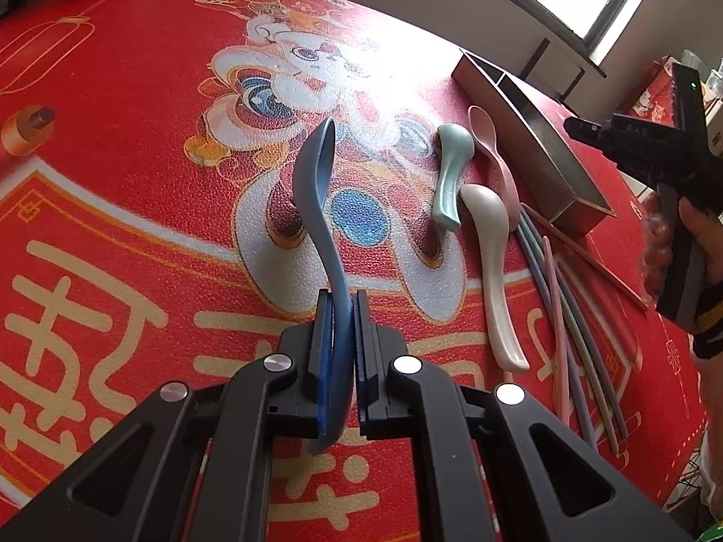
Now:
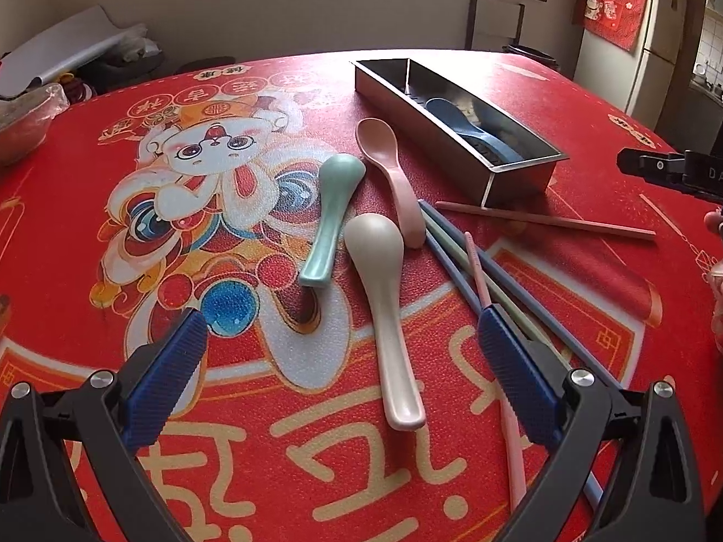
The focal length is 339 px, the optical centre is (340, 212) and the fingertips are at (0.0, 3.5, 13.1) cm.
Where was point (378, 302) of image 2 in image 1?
[490, 263]
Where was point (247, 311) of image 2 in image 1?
[379, 227]
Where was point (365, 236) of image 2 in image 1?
[486, 204]
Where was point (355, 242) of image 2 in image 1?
[477, 206]
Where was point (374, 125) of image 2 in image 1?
[480, 114]
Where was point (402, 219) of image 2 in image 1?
[506, 203]
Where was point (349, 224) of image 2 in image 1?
[466, 188]
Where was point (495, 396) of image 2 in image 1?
[551, 370]
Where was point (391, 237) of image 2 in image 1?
[503, 214]
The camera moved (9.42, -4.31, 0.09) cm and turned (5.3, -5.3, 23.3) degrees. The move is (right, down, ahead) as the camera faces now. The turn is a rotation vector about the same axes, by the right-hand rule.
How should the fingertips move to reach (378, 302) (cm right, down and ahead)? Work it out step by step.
Same point in image 1: (490, 263)
Lens distortion: too large to triangulate
Depth ≈ 17.4 cm
Right of the camera ≈ 2.0 cm
Down from the camera ≈ 4.8 cm
From the fingertips = (right, down, depth) − fingertips = (2.0, 4.8, 17.4) − (0.0, 3.5, 13.1) = (2.0, 1.3, 4.3) cm
Would closing now pinch that exact spot? no
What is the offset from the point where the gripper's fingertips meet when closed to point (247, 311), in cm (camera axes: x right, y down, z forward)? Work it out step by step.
Same point in image 1: (379, 227)
Lens distortion: small
Corrected for the turn = (379, 227) rotated by (-5.3, 5.3, -23.3) degrees = (420, 235)
Disparity in x = 420 − 247 = 173 px
Pixels from centre = 420 − 340 = 80 px
Depth = (focal length × move right − pixels from centre × move ahead) ÷ disparity = (339 × 9.42 − 80 × 0.09) ÷ 173 = (3193.38 − 7.2) ÷ 173 = 3186.18 ÷ 173 = 18.4 cm
Right of the camera ≈ -5.3 cm
Down from the camera ≈ 5.7 cm
From the fingertips = (right, down, depth) − fingertips = (-5.3, 5.7, 18.4) − (0.0, 3.5, 13.1) = (-5.3, 2.2, 5.3) cm
Would closing now pinch that exact spot? no
